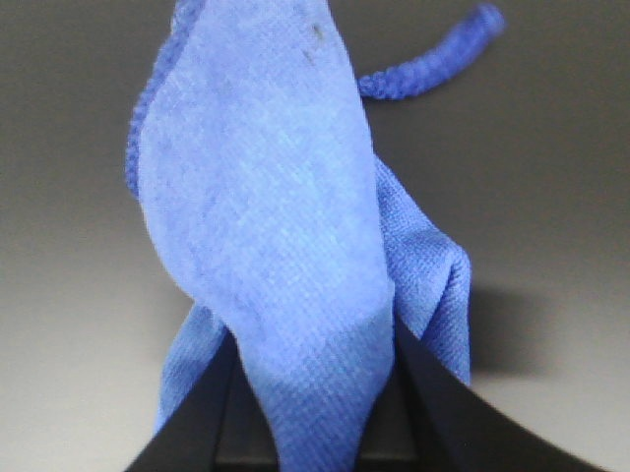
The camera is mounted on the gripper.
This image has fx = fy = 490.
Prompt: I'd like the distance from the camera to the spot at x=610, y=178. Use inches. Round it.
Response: Estimated at 7 in.

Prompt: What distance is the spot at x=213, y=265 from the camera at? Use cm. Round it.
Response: The spot at x=213, y=265 sits about 10 cm away.

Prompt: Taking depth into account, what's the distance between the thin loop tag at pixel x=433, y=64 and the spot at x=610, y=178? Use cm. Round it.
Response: I'd say 8 cm.

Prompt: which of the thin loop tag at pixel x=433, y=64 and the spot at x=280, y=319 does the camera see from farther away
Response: the thin loop tag at pixel x=433, y=64

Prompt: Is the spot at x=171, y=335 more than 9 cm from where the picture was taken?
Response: Yes.

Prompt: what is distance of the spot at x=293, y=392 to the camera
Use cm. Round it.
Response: Its depth is about 8 cm.

